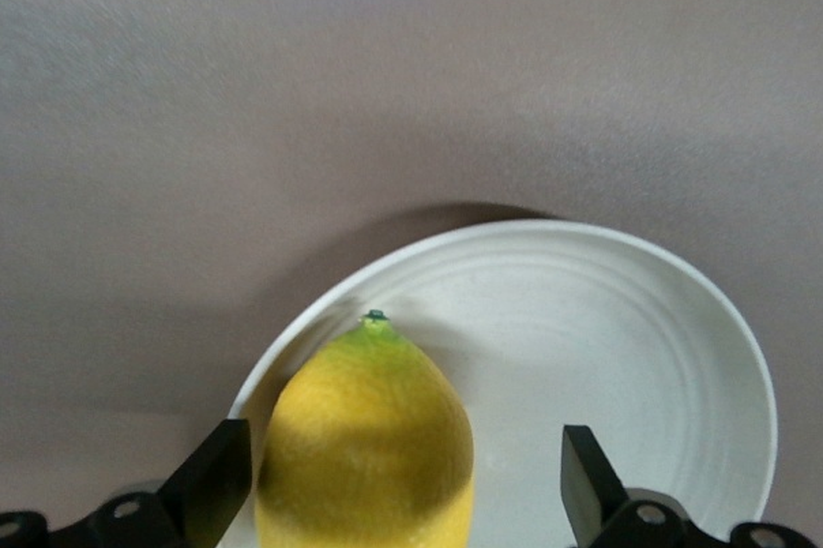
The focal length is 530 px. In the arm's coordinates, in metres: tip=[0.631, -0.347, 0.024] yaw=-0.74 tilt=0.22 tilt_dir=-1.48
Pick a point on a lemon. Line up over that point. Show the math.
Lemon: at (364, 483)
Where the gripper would land: (407, 449)
Error right in the image ≈ -0.013 m
Error up in the image ≈ 0.015 m (measured in the arm's xy plane; from this camera angle, the point appears below the landing spot)
Image right, in the arm's axes = (cos(yaw), sin(yaw)) = (cos(-0.74), sin(-0.74)) = (0.738, -0.674)
Image up, in the arm's axes = (-sin(yaw), cos(yaw)) = (0.674, 0.738)
Move = error right × image right + error up × image up = -0.013 × (0.738, -0.674) + 0.015 × (0.674, 0.738) = (0.001, 0.020) m
Goal = tip + move = (0.631, -0.347) + (0.001, 0.020) = (0.632, -0.327) m
Length of the move = √(0.001² + 0.020²) = 0.02002 m
Lined up before moving (within 0.02 m)? 0.02002 ≥ 0.02, so no
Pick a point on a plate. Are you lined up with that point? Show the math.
Plate: at (555, 325)
Where the gripper would land: (407, 449)
Error right in the image ≈ 0.056 m
Error up in the image ≈ 0.028 m
Image right, in the arm's axes = (cos(yaw), sin(yaw)) = (cos(-0.74), sin(-0.74)) = (0.738, -0.674)
Image up, in the arm's axes = (-sin(yaw), cos(yaw)) = (0.674, 0.738)
Move = error right × image right + error up × image up = 0.056 × (0.738, -0.674) + 0.028 × (0.674, 0.738) = (0.060, -0.017) m
Goal = tip + move = (0.631, -0.347) + (0.060, -0.017) = (0.691, -0.364) m
Length of the move = √(0.060² + (-0.017)²) = 0.062 m
Lined up (within 0.02 m)? 0.062 ≥ 0.02, so no
